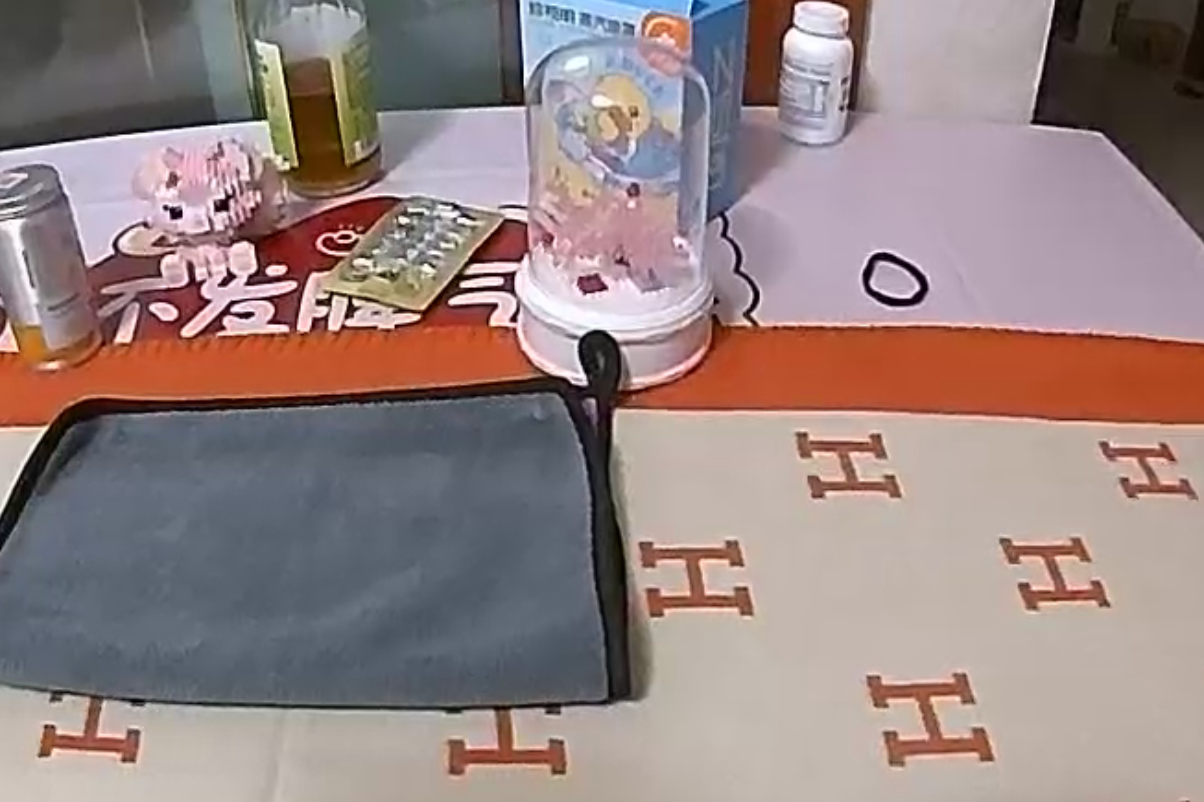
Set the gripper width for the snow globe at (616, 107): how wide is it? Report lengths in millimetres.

87 mm

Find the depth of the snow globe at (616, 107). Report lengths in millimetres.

486 mm

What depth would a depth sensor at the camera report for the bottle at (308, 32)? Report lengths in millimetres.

656 mm

